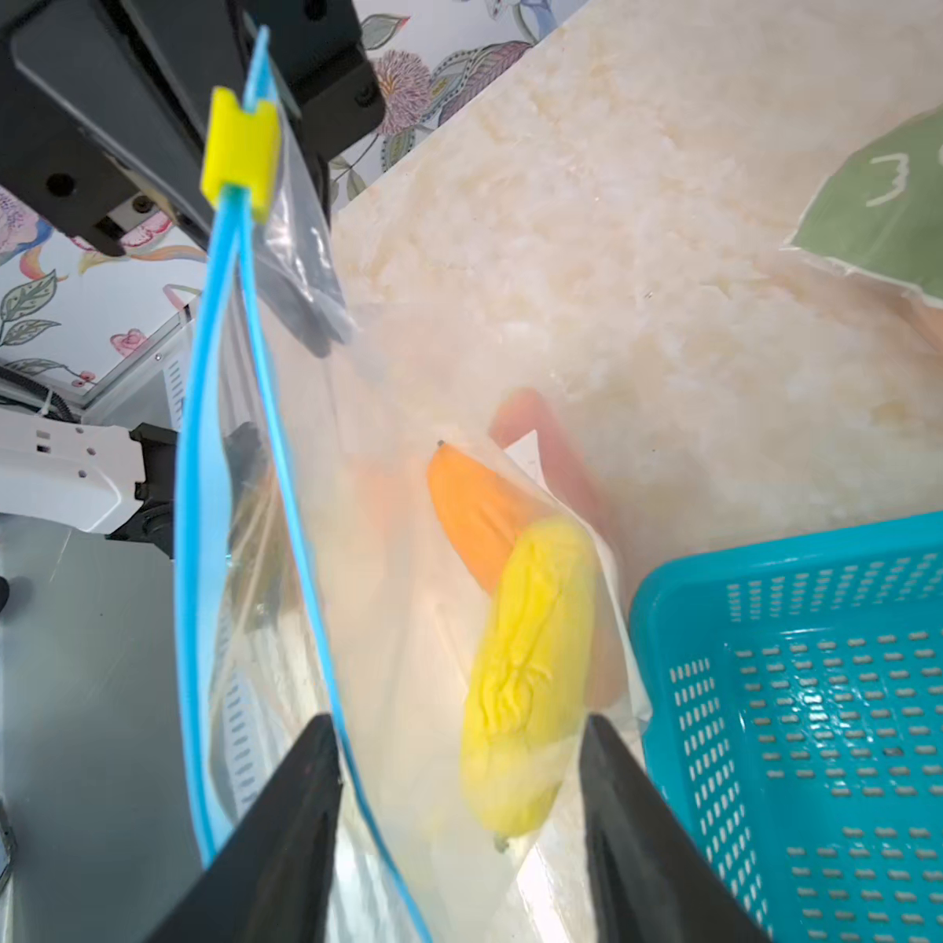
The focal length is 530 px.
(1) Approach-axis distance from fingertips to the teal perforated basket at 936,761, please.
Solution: 0.122 meters
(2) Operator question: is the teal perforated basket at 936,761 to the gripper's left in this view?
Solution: no
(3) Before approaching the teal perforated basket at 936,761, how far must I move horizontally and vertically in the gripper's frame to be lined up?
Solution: right by 0.249 meters, down by 0.175 meters
